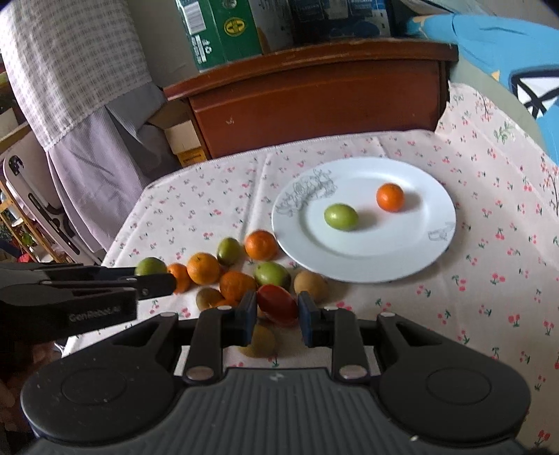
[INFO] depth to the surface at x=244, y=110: 0.403 meters
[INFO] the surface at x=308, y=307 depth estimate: 0.109 meters
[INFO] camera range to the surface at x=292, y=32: 0.495 meters
